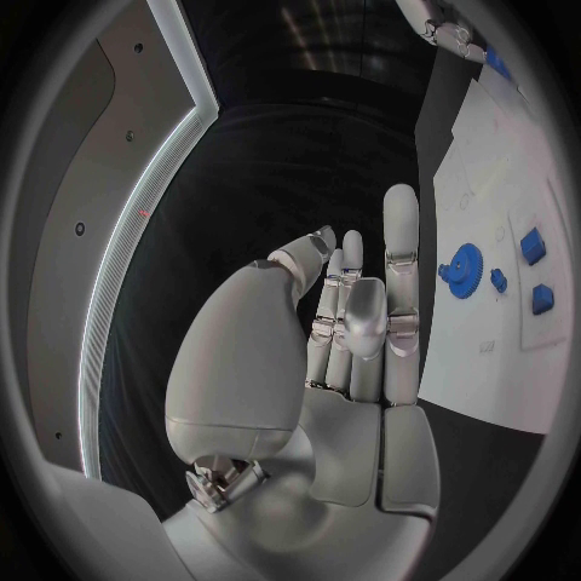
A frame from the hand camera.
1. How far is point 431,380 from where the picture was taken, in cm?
18.6 cm
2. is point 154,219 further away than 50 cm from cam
Yes
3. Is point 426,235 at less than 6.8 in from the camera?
No
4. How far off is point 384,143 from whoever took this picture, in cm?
62.2 cm
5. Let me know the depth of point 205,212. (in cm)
80.0 cm
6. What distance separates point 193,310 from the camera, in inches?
26.2 in
